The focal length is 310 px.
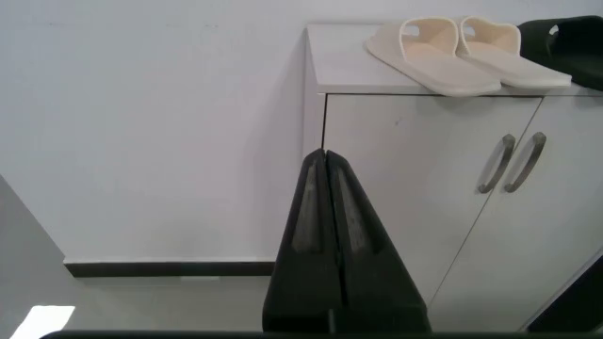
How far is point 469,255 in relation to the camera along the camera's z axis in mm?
404

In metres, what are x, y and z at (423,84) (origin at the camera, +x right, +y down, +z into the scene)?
(0.099, -0.073, 0.245)

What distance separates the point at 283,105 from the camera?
1.550 ft

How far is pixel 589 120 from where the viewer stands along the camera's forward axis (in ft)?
0.894

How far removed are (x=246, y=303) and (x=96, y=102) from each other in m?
0.487

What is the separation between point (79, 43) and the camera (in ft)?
1.351

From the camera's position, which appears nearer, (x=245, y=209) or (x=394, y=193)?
(x=394, y=193)

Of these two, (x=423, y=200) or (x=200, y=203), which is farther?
(x=200, y=203)

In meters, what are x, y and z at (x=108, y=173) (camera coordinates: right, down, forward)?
(-0.348, -0.002, 0.554)

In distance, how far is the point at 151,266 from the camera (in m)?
0.724

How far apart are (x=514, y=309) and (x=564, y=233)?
20.2 centimetres

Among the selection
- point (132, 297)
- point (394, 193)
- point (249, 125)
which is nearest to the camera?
point (394, 193)

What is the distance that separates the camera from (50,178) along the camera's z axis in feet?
1.849

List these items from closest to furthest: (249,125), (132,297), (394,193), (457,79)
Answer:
1. (457,79)
2. (394,193)
3. (249,125)
4. (132,297)

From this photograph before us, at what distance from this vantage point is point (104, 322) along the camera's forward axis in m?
0.646

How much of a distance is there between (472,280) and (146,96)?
554 mm

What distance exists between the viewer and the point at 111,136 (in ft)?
1.652

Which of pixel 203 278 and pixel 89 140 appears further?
pixel 203 278

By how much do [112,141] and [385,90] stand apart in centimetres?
46.4

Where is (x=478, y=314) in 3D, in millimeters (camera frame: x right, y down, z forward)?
(303, 238, 517)

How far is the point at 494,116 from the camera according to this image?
0.883 ft

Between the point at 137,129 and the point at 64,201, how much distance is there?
263 millimetres

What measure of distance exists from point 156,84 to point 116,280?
506 millimetres
